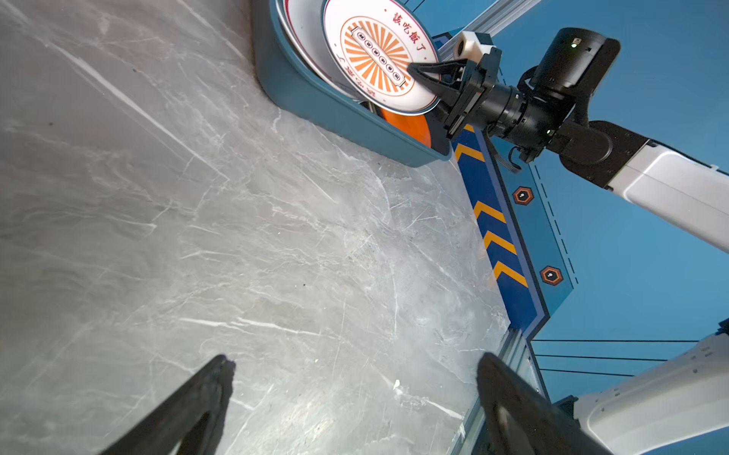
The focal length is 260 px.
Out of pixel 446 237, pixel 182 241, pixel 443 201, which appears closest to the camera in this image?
pixel 182 241

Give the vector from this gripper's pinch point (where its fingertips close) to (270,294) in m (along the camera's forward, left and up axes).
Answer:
(0.140, 0.077, -0.010)

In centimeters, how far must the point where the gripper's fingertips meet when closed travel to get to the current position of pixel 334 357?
18.8

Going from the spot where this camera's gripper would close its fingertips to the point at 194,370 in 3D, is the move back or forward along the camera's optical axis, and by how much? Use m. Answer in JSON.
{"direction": "forward", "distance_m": 0.088}

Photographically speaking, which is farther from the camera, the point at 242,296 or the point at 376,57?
the point at 376,57

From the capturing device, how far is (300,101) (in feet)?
0.918

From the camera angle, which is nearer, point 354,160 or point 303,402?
point 303,402

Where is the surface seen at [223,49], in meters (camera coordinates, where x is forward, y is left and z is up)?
(0.267, 0.138, 0.170)

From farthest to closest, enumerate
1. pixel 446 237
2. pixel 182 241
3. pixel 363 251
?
pixel 446 237 → pixel 363 251 → pixel 182 241

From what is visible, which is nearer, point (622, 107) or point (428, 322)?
point (428, 322)

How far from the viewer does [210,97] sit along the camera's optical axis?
9.61 inches

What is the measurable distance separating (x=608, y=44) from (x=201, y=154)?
16.96 inches

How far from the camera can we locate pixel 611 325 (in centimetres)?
57.3

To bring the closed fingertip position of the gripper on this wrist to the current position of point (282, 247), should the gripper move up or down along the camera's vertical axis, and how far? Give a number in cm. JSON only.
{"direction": "up", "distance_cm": 2.9}

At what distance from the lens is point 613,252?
55.8 centimetres

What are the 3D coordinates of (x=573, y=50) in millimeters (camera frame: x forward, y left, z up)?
(289, -247, 183)

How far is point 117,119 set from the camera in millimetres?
188

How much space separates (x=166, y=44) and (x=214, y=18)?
0.070 metres

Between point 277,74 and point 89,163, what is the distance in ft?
0.542

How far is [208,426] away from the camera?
0.259 feet

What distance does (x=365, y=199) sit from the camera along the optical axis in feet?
1.200

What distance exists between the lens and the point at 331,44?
275mm

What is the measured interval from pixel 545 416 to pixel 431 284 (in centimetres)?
37.8

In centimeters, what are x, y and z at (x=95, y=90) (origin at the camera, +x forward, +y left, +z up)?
(18.4, 18.7, 8.9)

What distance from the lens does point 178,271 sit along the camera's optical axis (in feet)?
0.624

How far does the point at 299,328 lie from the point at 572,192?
0.677 metres

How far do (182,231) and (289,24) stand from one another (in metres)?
0.202
